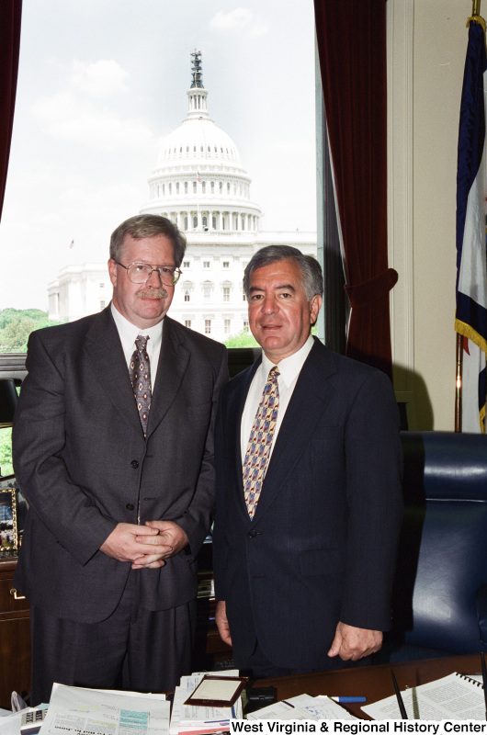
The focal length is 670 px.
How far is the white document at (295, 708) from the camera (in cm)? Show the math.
Edges: (246, 717), (357, 719)
Actual size parallel to the image plane ≈ 20.0 cm
Size in pixels = √((357 − 246)² + (719 − 717)²) = 111 px
Depth = focal length × actual size / size in pixels = 670 × 20.0 / 111 = 120.7 cm
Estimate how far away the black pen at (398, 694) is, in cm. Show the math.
Edges: (392, 670), (405, 719)
Actual size parallel to the image plane ≈ 7.6 cm
Size in pixels = √((405 − 392)² + (719 − 670)²) = 51 px
Depth = focal length × actual size / size in pixels = 670 × 7.6 / 51 = 99.8 cm
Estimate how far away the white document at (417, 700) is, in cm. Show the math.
Edges: (361, 707), (484, 705)
Actual size parallel to the image plane ≈ 23.2 cm
Size in pixels = √((484 − 361)² + (707 − 705)²) = 123 px
Depth = focal length × actual size / size in pixels = 670 × 23.2 / 123 = 126.4 cm
